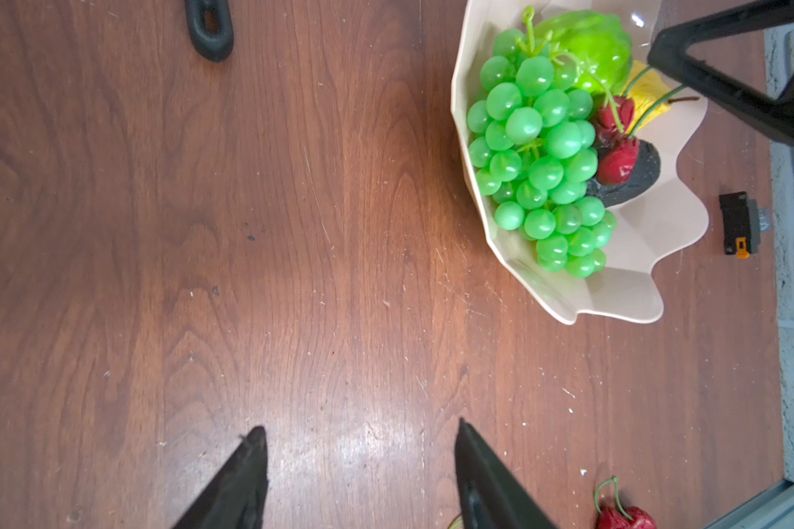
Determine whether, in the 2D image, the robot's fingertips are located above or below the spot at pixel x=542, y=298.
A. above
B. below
B
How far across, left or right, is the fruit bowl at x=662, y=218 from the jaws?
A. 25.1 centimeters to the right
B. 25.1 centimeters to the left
A
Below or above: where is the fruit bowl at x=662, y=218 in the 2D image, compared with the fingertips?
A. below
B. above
B
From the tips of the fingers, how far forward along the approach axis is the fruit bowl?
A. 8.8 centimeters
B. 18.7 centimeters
B
